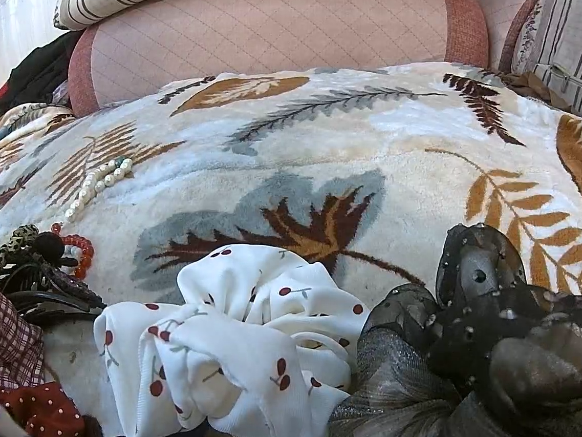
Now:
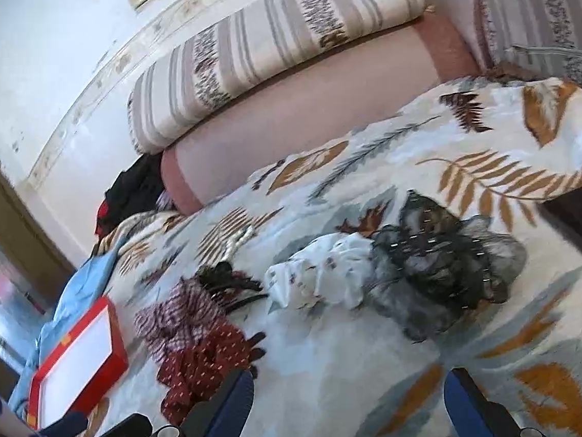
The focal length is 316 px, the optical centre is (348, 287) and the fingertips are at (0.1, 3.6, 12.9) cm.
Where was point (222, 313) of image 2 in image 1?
[36, 340]
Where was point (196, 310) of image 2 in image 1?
out of view
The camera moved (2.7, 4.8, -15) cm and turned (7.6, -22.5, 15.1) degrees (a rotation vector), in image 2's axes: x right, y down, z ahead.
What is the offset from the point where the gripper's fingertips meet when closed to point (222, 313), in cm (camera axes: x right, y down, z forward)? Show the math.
Match in image 1: (36, 340)
Lens distortion: too large to triangulate
Depth by eye ≈ 28.9 cm
Right of the camera ≈ -12.2 cm
Down from the camera ≈ 2.5 cm
From the fingertips = (right, down, depth) - fingertips = (-12.2, 2.5, 28.9) - (0.1, 3.6, 12.9) = (-12.3, -1.1, 16.0) cm
Would closing now pinch that exact spot? no
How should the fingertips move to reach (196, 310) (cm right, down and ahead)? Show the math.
Match in image 1: out of view, so can't triangulate
Depth by eye ≈ 25.8 cm
Right of the camera ≈ -13.6 cm
Down from the camera ≈ 2.0 cm
From the fingertips = (right, down, depth) - fingertips = (-13.6, 2.0, 25.8) - (0.1, 3.6, 12.9) = (-13.7, -1.6, 12.9) cm
Would closing now pinch that exact spot? no
